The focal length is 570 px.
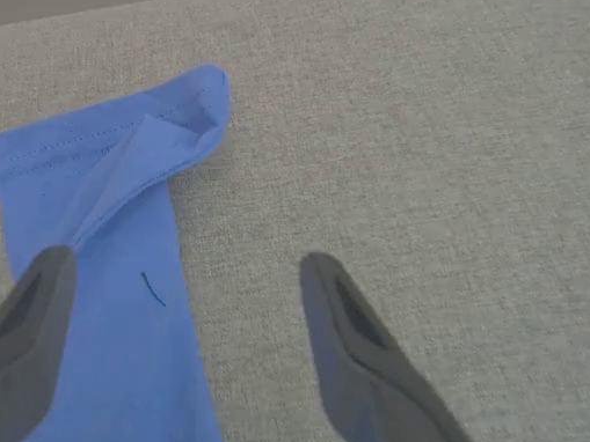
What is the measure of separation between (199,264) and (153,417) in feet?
0.179

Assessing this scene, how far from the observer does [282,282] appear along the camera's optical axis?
203 mm

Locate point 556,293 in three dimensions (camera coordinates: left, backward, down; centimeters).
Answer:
(-8.5, -21.2, 2.4)

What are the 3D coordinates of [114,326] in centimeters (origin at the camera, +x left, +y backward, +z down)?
(5.9, -18.4, 3.6)

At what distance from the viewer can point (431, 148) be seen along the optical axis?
0.755ft

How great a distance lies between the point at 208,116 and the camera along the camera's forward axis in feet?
0.668

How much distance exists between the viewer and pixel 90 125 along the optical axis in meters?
0.214

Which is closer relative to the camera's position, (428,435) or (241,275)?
(428,435)

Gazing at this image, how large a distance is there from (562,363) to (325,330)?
13.6cm

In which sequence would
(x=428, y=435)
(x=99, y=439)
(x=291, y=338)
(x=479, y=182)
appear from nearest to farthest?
(x=428, y=435) → (x=99, y=439) → (x=291, y=338) → (x=479, y=182)

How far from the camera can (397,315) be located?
0.203m

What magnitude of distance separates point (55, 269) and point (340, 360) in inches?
1.89

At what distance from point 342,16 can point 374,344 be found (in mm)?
202

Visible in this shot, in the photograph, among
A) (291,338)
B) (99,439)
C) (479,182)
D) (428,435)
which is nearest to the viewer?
(428,435)

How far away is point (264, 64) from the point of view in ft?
0.799

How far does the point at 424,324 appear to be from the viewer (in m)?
0.203

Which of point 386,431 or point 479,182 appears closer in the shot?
point 386,431

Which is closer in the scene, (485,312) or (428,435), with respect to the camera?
(428,435)

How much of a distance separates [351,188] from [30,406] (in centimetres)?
15.9

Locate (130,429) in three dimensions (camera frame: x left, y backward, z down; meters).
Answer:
(0.050, -0.173, 0.066)

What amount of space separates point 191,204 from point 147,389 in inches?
2.74

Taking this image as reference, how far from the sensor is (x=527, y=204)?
0.736 feet

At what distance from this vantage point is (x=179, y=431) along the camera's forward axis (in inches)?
6.88
